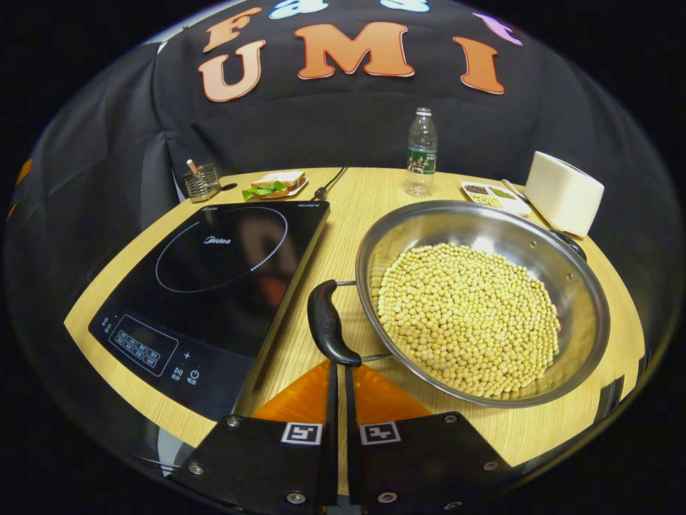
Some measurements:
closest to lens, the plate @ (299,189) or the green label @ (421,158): green label
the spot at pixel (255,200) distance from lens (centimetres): 49.6
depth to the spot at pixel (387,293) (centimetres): 24.2
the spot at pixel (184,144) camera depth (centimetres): 70.7
